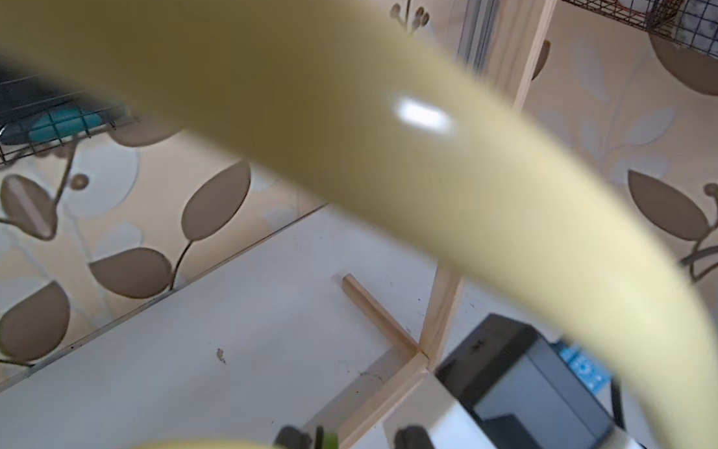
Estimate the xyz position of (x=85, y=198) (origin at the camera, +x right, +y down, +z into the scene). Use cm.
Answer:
(-26.9, -2.5, 42.2)

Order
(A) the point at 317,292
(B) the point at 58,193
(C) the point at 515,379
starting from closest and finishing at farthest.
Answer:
(C) the point at 515,379 < (B) the point at 58,193 < (A) the point at 317,292

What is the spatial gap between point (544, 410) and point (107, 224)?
1.535 ft

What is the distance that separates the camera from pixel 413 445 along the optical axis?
87 mm

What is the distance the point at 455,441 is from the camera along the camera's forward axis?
103 millimetres

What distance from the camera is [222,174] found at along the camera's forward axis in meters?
0.52

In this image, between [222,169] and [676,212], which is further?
[676,212]

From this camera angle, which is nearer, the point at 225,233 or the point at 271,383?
the point at 271,383

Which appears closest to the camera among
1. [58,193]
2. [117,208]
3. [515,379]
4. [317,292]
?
[515,379]

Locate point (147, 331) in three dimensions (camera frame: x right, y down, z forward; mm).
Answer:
(-246, 115, 508)

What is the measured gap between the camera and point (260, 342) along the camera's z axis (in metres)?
0.50

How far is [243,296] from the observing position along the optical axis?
542 millimetres

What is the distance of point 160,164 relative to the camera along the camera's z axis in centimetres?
45.5

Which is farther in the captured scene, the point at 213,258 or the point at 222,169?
the point at 213,258

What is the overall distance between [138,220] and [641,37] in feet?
2.01

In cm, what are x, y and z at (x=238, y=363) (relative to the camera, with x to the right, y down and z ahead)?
(-13.4, 14.3, 48.7)

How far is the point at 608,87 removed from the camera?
56.0 centimetres

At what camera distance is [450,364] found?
0.12m

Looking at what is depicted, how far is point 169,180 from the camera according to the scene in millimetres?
474

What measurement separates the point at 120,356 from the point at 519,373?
1.636ft

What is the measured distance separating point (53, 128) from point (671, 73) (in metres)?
0.60

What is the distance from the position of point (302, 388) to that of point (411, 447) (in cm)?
41.1

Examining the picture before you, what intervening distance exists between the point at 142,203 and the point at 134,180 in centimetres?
3.0
